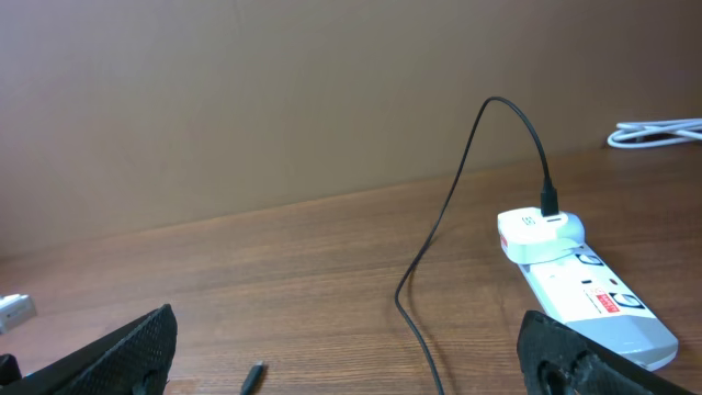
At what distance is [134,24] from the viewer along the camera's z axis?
56.4 cm

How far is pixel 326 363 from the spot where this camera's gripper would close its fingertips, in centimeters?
25.3

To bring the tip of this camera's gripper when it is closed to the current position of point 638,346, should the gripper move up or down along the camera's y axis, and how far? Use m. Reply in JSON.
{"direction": "down", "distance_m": 0.067}

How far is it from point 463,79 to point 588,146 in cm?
23.1

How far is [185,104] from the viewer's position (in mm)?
613

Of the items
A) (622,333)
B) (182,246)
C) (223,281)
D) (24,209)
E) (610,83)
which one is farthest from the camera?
(24,209)

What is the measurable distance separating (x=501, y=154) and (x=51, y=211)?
2.981 ft

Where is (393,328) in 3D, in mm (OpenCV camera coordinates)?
(43, 125, 335)

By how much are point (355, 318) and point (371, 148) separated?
32.5cm

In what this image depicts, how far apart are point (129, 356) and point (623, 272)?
0.39m

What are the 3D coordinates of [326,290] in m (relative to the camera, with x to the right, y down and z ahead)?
(-0.025, 0.109, 0.413)

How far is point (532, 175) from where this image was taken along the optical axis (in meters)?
0.53

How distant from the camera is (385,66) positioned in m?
0.55

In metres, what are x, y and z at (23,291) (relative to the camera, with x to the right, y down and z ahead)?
(-0.574, 0.168, 0.624)

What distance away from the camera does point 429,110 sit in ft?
1.87

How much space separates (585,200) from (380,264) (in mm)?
268

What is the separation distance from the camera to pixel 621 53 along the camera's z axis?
1.648 ft

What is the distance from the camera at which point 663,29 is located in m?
0.48

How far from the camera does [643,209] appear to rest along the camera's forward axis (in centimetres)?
39.8

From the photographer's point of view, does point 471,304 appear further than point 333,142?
No

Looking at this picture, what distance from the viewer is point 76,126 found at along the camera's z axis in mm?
656

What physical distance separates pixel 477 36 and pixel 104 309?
663 mm

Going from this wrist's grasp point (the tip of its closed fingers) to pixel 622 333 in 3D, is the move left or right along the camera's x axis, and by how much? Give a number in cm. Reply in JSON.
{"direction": "right", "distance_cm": 19.4}

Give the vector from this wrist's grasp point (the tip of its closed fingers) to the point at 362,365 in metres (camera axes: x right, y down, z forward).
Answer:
(0.013, 0.112, 0.213)

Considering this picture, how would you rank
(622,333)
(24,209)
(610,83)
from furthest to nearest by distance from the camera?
(24,209) → (610,83) → (622,333)

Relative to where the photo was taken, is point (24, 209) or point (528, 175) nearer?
point (528, 175)

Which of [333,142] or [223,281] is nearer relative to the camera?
[223,281]
